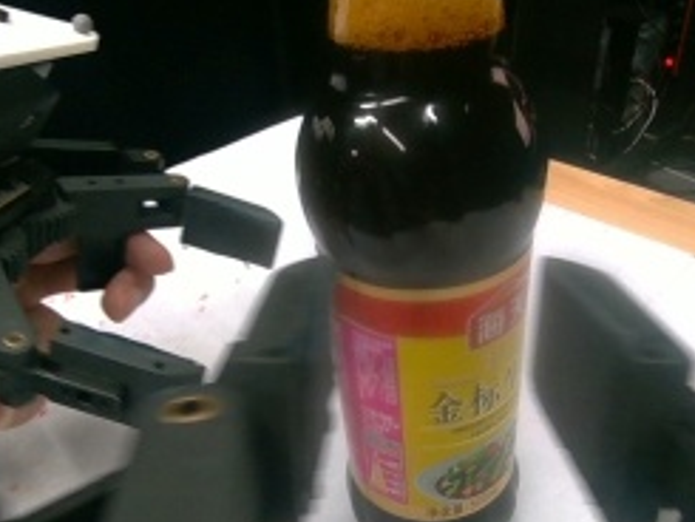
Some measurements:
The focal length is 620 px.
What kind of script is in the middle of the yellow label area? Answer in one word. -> Chinese
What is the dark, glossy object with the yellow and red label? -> It is a bottle filled with dark liquid, probably soy sauce.
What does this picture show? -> A bottle of dark liquid stands between dark gripper jaws over a white table, with another gripper and a person's fingers at the left.
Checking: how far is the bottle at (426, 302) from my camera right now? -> ~0.154 m
